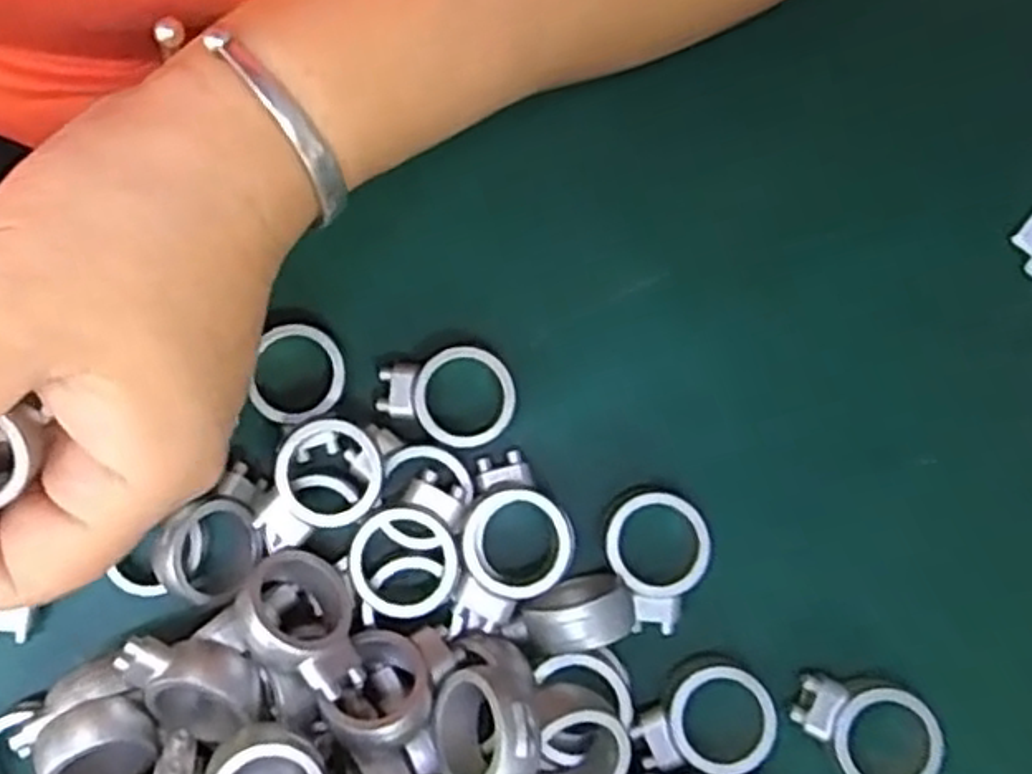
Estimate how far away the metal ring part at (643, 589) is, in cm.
23.4
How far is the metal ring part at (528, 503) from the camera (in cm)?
22.9
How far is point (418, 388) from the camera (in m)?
0.237
